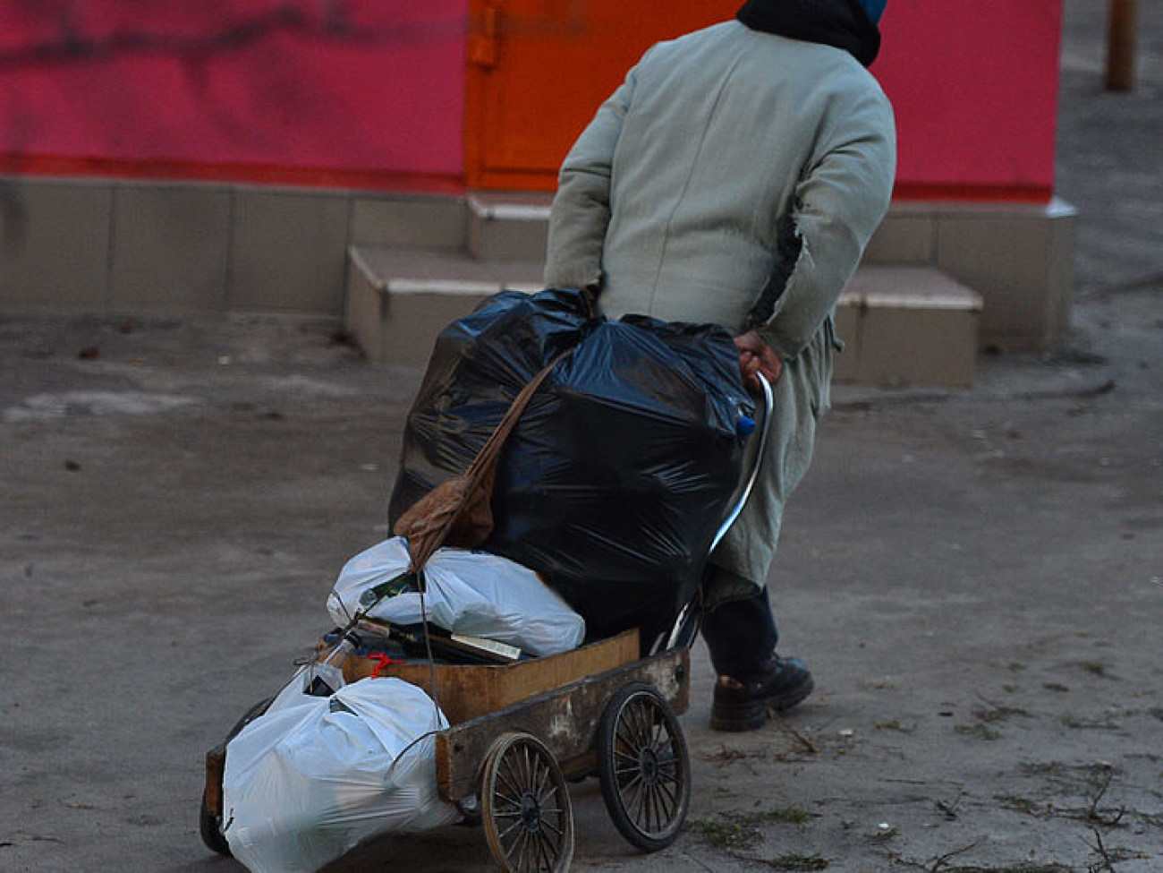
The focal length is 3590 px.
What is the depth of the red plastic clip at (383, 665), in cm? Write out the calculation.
Endpoints: (366, 677), (403, 663)
Physical size ~ 7.4 cm
Size in the image = sqrt((403 - 366)**2 + (677 - 663)**2) = 40 px
Depth = focal length * physical size / size in the image = 3590 * 7.4 / 40 = 664.1 cm
